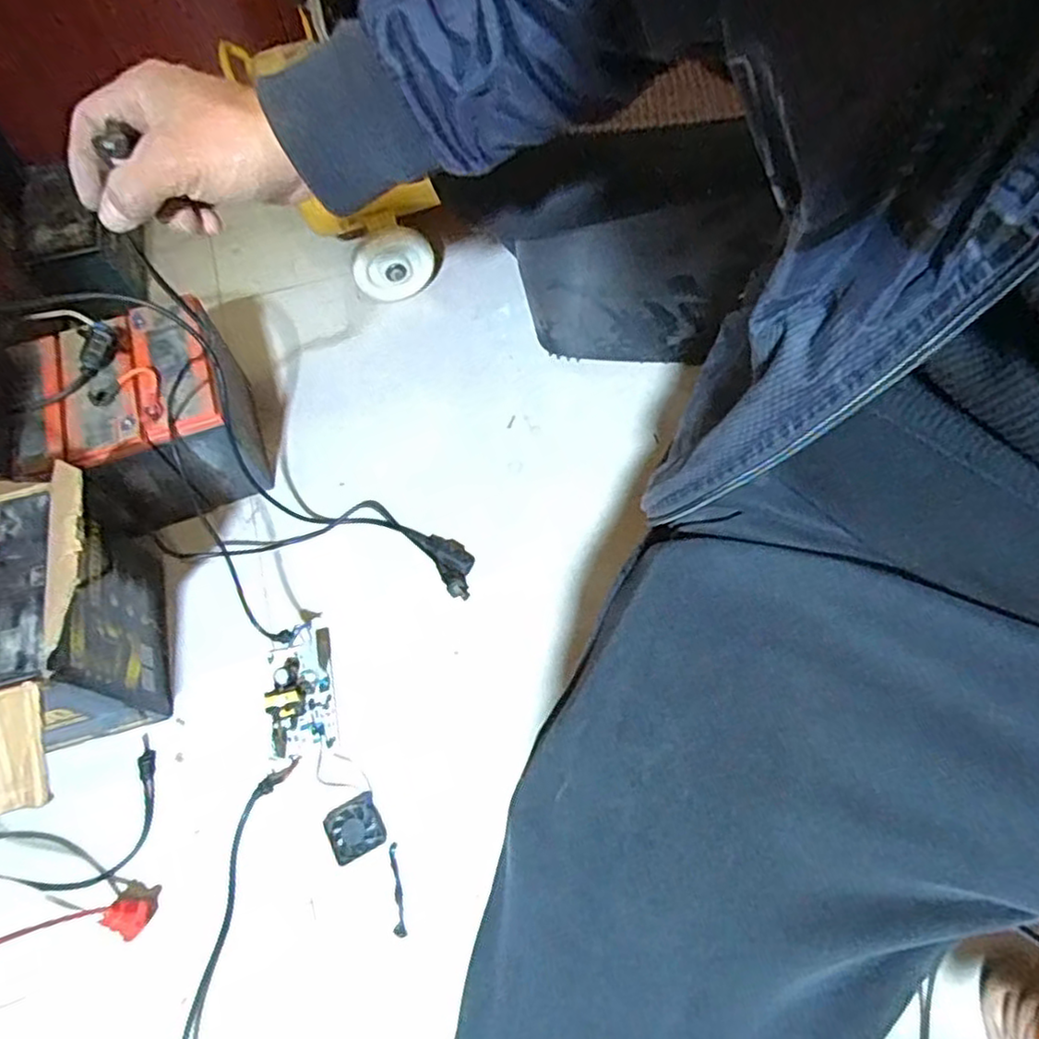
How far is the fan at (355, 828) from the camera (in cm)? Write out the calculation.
Edge pixels: (329, 843), (380, 815)
Real size ≈ 5.9 cm
Apparent size = √((380 - 329)² + (843 - 815)²) = 58 px
Focal length ≈ 690 px
Distance from the camera = focal length × real size / apparent size = 690 × 5.9 / 58 = 70.2 cm
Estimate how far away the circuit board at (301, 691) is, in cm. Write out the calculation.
Edge pixels: (293, 628), (304, 751)
Real size ≈ 13.2 cm
Apparent size = √((304 - 293)² + (751 - 628)²) = 123 px
Distance from the camera = focal length × real size / apparent size = 690 × 13.2 / 123 = 74.0 cm
